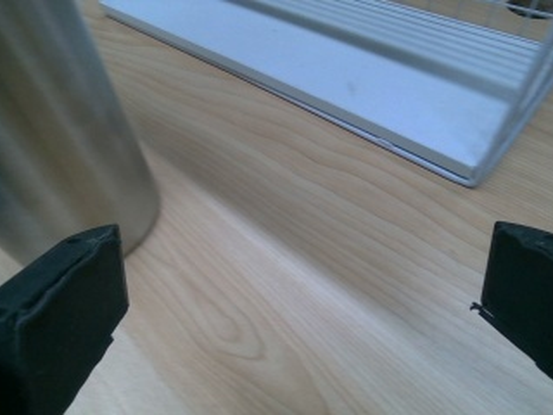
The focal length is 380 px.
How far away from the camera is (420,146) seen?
0.224 meters

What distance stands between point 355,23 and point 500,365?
0.272 meters

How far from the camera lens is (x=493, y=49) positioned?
0.916ft

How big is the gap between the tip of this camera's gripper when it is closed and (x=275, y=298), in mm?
80

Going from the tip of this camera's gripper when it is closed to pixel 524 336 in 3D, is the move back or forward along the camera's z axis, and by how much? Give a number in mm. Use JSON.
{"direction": "back", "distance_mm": 36}

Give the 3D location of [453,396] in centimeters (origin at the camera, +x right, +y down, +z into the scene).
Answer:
(7.2, 7.7, 15.3)

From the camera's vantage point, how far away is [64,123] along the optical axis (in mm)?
143

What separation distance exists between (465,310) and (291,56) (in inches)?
8.47

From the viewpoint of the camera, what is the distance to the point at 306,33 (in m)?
0.310

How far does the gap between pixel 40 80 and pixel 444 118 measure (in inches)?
8.49

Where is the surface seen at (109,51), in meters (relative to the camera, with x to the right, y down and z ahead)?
(-0.153, -0.144, 0.340)

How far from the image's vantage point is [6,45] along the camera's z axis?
4.58 inches

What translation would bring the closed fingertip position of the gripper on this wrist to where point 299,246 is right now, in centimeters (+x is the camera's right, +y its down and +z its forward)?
(0.5, 1.4, 8.8)

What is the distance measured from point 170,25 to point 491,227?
1.010ft

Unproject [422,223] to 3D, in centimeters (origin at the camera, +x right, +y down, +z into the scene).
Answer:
(7.9, 0.9, 20.5)

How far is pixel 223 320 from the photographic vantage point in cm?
17.7

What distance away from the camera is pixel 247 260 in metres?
0.197

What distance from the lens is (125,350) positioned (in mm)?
170

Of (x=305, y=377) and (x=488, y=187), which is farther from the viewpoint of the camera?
(x=488, y=187)

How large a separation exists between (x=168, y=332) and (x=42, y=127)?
10.3 centimetres

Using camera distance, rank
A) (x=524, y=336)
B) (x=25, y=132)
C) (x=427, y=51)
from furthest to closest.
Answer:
(x=427, y=51) > (x=25, y=132) > (x=524, y=336)

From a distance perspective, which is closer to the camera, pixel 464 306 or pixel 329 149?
pixel 464 306

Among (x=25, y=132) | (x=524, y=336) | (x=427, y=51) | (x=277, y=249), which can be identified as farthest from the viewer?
(x=427, y=51)

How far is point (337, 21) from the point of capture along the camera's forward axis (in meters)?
0.318

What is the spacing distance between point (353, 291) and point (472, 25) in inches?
9.89

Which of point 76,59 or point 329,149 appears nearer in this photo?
point 76,59

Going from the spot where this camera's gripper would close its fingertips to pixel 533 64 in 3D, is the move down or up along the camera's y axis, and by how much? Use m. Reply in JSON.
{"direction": "up", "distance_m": 0.069}
